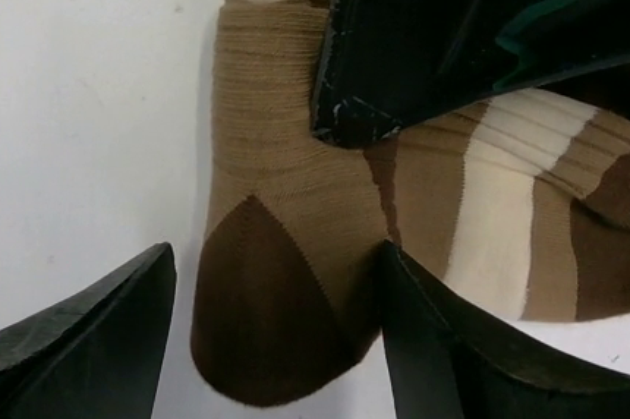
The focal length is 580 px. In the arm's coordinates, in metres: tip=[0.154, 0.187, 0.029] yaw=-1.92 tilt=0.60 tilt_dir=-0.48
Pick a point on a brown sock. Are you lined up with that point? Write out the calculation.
Brown sock: pixel (304, 208)
Going straight down, the gripper lands at: (274, 259)
Gap right in the image: about 0.007 m
Gap up in the image: about 0.015 m
Image right, in the arm's axes = (cos(yaw), sin(yaw)) = (cos(-1.92), sin(-1.92)) = (-0.342, -0.940)
Image up, in the arm's axes = (-sin(yaw), cos(yaw)) = (0.940, -0.342)
Move = gap right * image right + gap up * image up = 0.007 * (-0.342, -0.940) + 0.015 * (0.940, -0.342) = (0.012, -0.012) m
Target = tip + move = (0.154, 0.187) + (0.012, -0.012) = (0.166, 0.175) m
Distance to move = sqrt(0.012^2 + (-0.012)^2) = 0.017 m
Lined up (within 0.02 m)? 0.017 < 0.02, so yes
